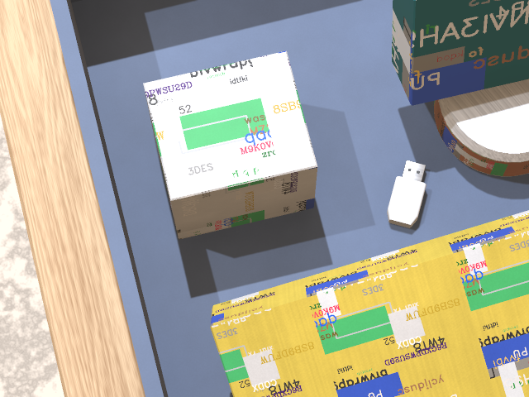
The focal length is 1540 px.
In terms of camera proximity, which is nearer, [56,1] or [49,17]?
[56,1]

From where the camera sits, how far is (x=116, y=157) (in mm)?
937

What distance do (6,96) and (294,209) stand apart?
193 mm

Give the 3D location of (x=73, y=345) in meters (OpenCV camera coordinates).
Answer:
(-0.112, 0.086, 0.906)

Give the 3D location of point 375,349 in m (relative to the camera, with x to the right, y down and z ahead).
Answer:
(0.058, 0.078, 0.803)

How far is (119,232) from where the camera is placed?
80.1cm

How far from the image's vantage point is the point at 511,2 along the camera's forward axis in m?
0.85

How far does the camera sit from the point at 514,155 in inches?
35.48

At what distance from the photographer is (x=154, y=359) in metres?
0.78

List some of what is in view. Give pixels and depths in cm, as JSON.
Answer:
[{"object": "USB stick", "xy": [407, 195], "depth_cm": 91.9}]

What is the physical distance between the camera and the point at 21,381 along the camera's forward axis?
61.27 inches

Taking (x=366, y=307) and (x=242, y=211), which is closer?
(x=366, y=307)

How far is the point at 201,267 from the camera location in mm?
917

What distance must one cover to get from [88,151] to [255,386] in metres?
0.15

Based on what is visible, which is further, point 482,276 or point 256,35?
point 256,35

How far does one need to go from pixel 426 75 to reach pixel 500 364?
17.4 centimetres

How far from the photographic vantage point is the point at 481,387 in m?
0.81

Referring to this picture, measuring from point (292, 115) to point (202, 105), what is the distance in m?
0.05
